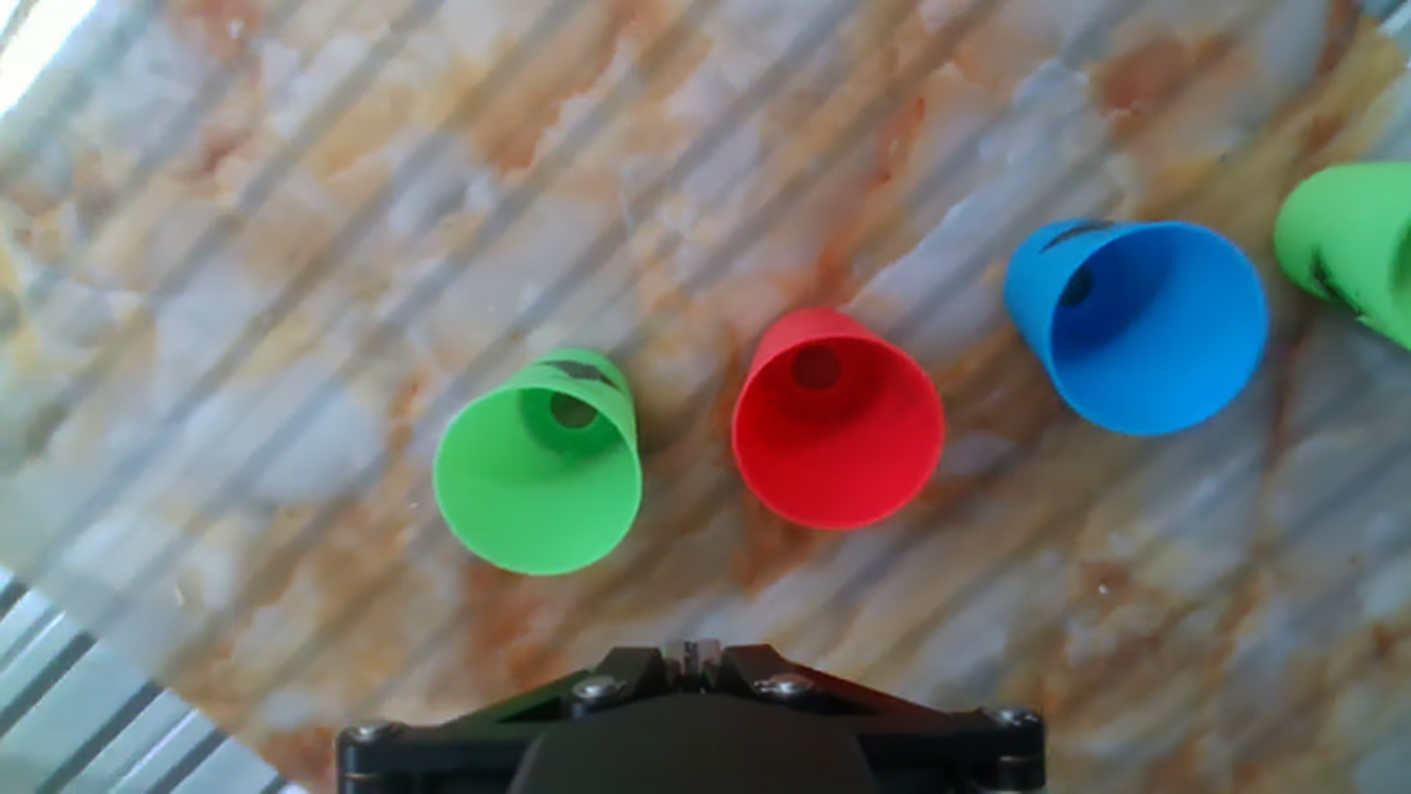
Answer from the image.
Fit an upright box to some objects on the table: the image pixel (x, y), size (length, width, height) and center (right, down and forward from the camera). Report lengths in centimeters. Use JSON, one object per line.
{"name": "blue cup", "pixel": [1140, 327], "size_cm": [7.6, 7.3, 9.0], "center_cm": [15.5, -3.5, 38.8]}
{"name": "green cup", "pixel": [539, 475], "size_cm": [7.5, 7.1, 9.1], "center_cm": [-5.9, 1.9, 40.7]}
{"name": "red cup", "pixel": [836, 426], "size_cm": [7.6, 7.2, 9.1], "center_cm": [5.0, -0.1, 39.9]}

